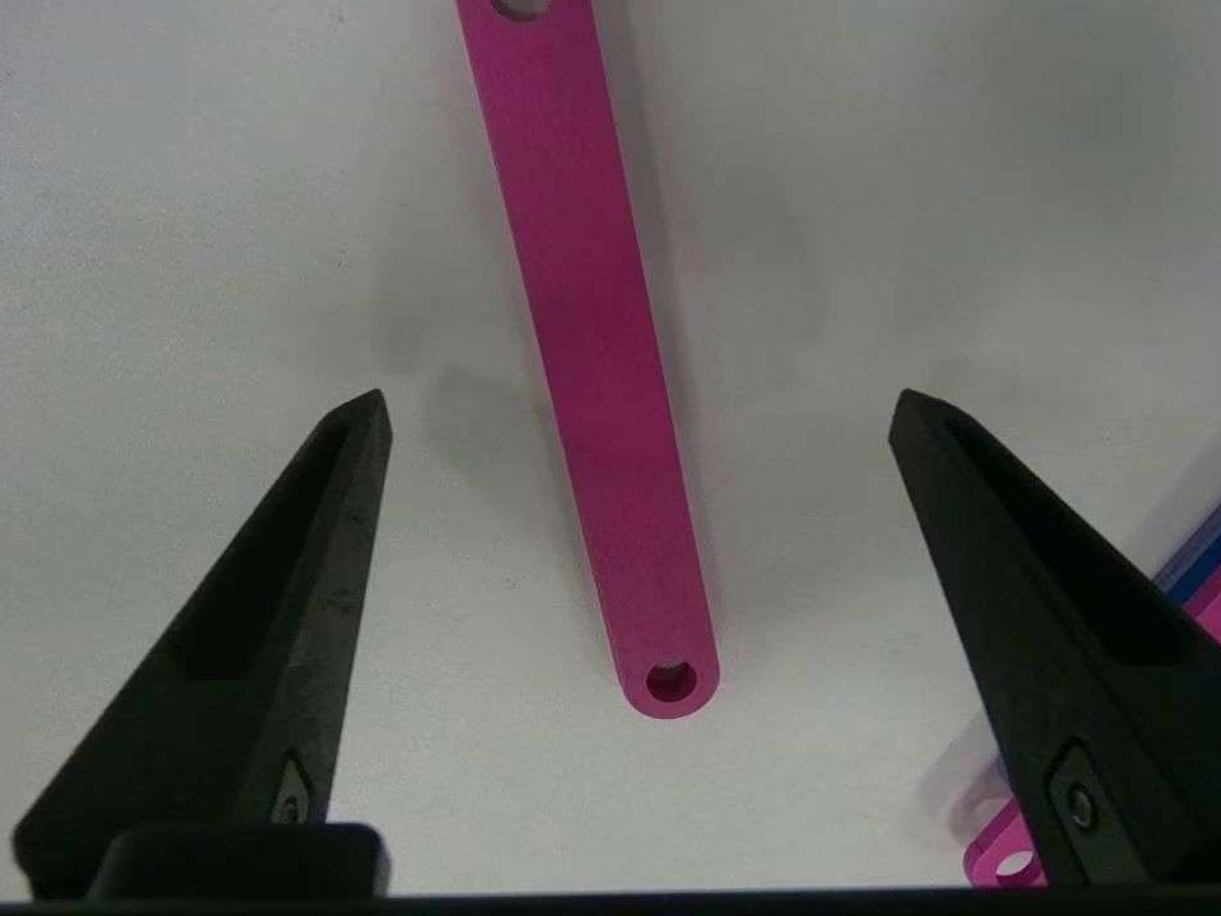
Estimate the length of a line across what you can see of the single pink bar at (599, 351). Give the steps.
True size ≈ 1.8 cm
Edge pixels: (542, 364), (658, 339)
Size in pixels = sqrt((658 - 542)^2 + (364 - 339)^2) = 119 px
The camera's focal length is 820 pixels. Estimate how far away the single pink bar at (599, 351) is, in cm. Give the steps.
Distance = focal length * true size / size in pixels = 820 * 1.8 / 119 = 12.4 cm
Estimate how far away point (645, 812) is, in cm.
16.4
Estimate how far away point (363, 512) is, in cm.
10.5
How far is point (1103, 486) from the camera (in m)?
0.148
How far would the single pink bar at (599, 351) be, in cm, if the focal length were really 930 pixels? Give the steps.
Distance = focal length * true size / size in pixels = 930 * 1.8 / 119 = 14.1 cm
